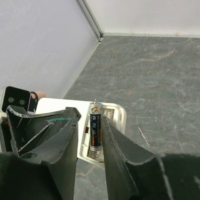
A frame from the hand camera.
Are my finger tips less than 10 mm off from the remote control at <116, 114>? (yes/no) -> No.
